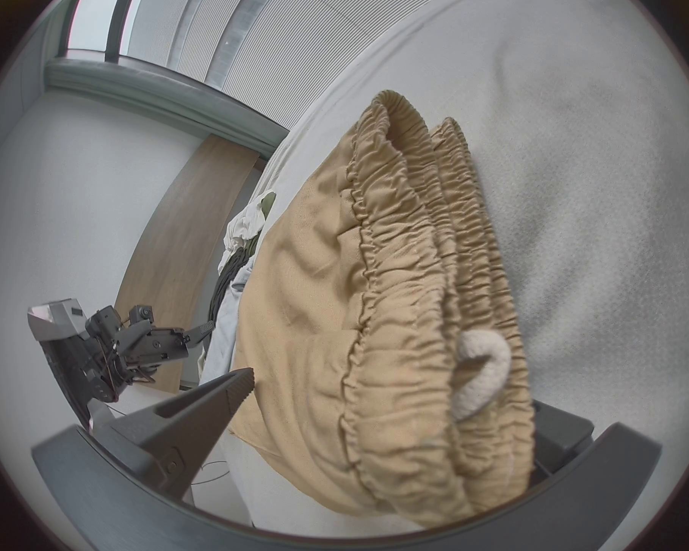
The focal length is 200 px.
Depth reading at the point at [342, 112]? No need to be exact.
11 inches
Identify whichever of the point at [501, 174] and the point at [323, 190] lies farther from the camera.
the point at [323, 190]
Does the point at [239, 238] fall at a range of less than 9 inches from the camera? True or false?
false
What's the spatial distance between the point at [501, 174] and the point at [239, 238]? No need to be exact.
24 inches
